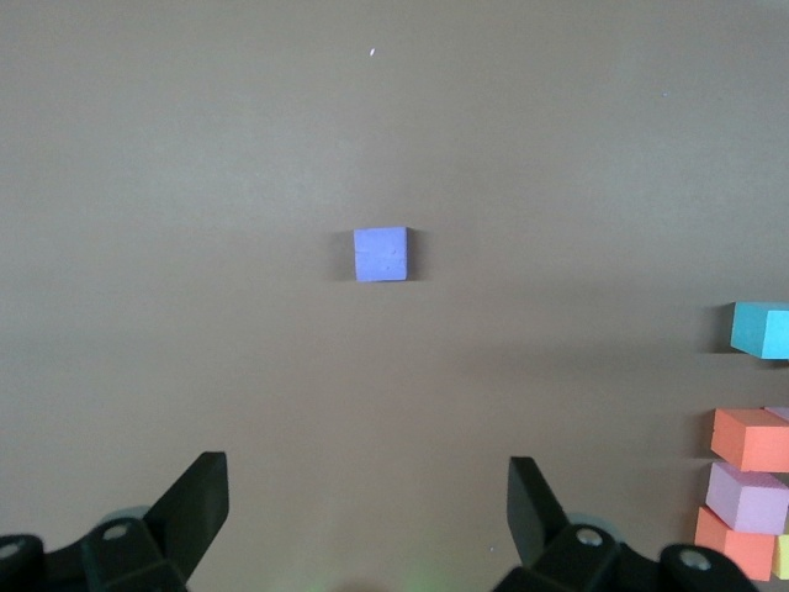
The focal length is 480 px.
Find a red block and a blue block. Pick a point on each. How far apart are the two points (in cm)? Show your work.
Red block: pixel (748, 437), depth ≈ 57.9 cm
Blue block: pixel (760, 332), depth ≈ 56.2 cm
Offset across the image ≈ 12.9 cm
Depth offset = 57.9 − 56.2 = 1.7 cm
Total distance = √(offset across the image² + depth offset²) = √(12.9² + 1.7²) = 13.0 cm
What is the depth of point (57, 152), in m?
0.616
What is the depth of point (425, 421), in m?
0.654
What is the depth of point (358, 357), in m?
0.643
